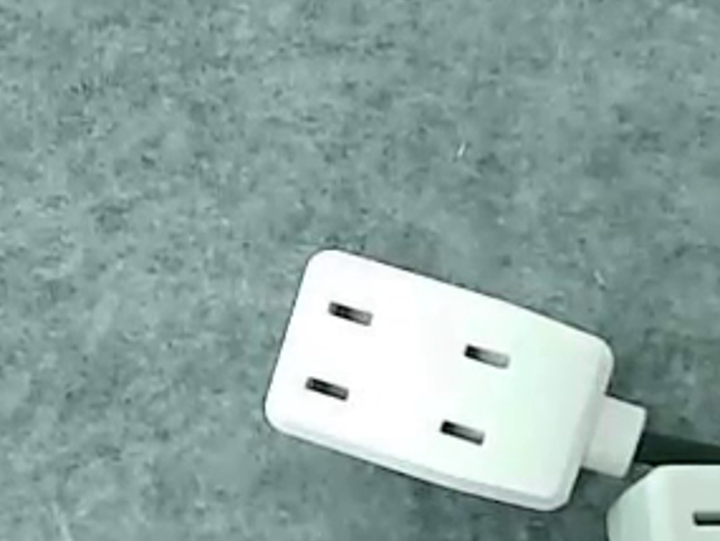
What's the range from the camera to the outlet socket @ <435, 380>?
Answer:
0.171 m
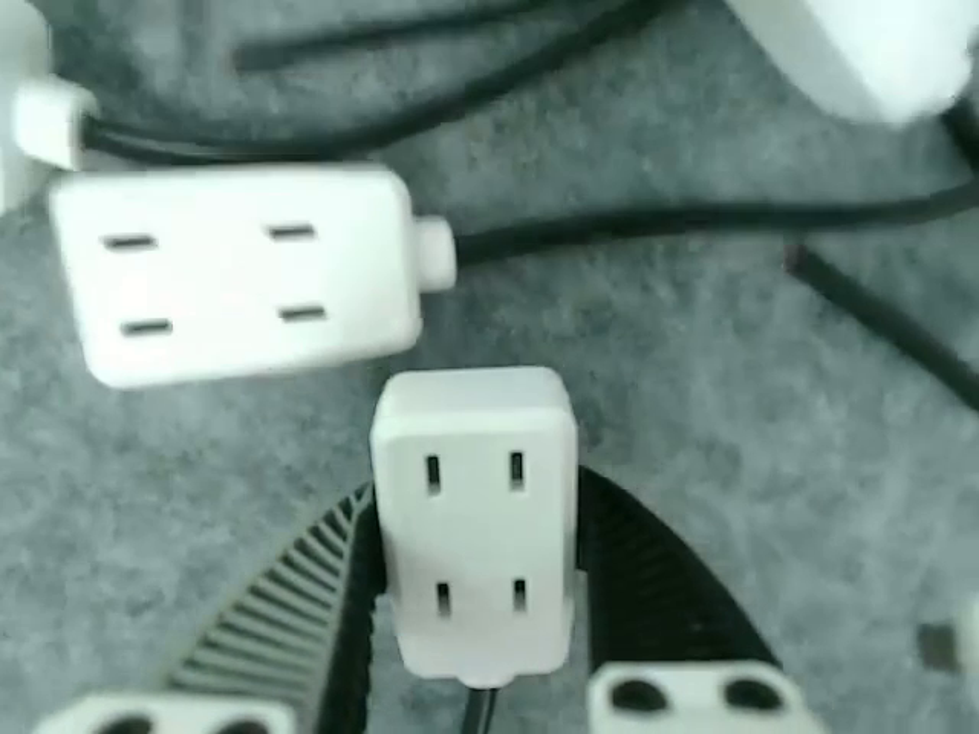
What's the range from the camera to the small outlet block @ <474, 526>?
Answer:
0.105 m
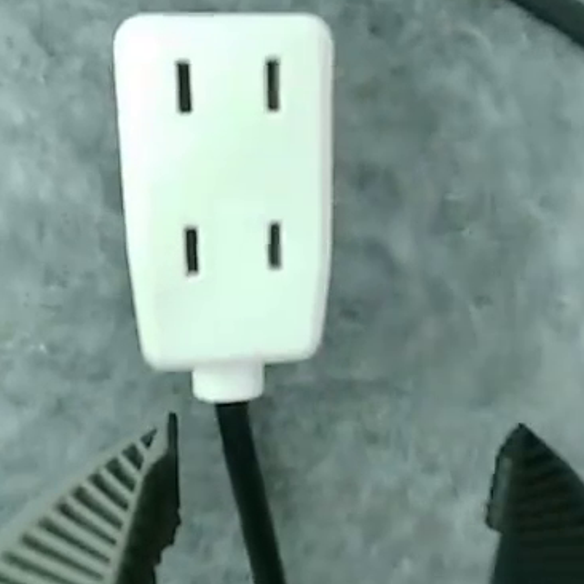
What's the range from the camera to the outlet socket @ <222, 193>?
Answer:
0.103 m
